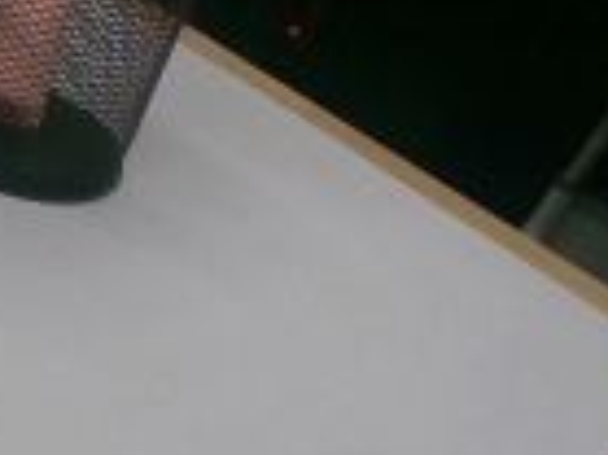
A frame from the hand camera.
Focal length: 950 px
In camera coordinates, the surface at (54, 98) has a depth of 28.7 cm.
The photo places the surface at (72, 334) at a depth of 25.0 cm.
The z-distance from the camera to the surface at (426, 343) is 34.2 cm.
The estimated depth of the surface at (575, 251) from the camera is 175.5 cm.
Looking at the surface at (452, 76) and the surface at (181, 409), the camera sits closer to the surface at (181, 409).
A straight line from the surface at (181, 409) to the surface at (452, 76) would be 160.0 cm long.
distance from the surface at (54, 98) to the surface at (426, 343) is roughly 15.2 cm
